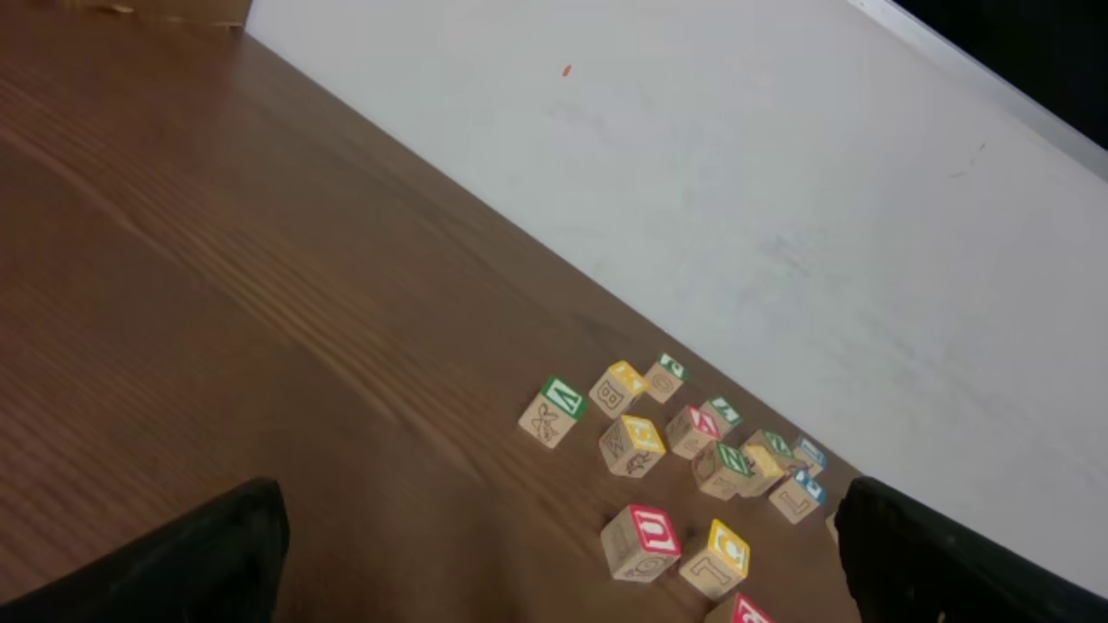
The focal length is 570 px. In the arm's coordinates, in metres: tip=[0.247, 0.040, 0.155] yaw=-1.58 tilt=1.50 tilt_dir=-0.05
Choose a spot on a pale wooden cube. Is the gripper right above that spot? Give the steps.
Pale wooden cube: pixel (717, 568)
Going straight down, the gripper lands: below the image
Gap right in the image: about 0.205 m
Gap up in the image: about 0.149 m
Image right, in the arm's axes = (cos(yaw), sin(yaw)) = (cos(-1.58), sin(-1.58)) = (-0.009, -1.000)
Image up, in the arm's axes = (-sin(yaw), cos(yaw)) = (1.000, -0.009)
Move = gap right * image right + gap up * image up = 0.205 * (-0.009, -1.000) + 0.149 * (1.000, -0.009) = (0.147, -0.206) m
New position = tip + move = (0.247, 0.040) + (0.147, -0.206) = (0.394, -0.166) m
Length of the move = sqrt(0.147^2 + (-0.206)^2) = 0.253 m
Lined up (within 0.02 m)? 0.253 >= 0.02, so no
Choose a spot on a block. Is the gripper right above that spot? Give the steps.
Block: pixel (641, 544)
Going straight down, the gripper lands: below the image
Gap right in the image: about 0.142 m
Gap up in the image: about 0.137 m
Image right, in the arm's axes = (cos(yaw), sin(yaw)) = (cos(-1.58), sin(-1.58)) = (-0.009, -1.000)
Image up, in the arm's axes = (-sin(yaw), cos(yaw)) = (1.000, -0.009)
Move = gap right * image right + gap up * image up = 0.142 * (-0.009, -1.000) + 0.137 * (1.000, -0.009) = (0.136, -0.143) m
New position = tip + move = (0.247, 0.040) + (0.136, -0.143) = (0.383, -0.103) m
Length of the move = sqrt(0.136^2 + (-0.143)^2) = 0.197 m
Lined up (within 0.02 m)? 0.197 >= 0.02, so no
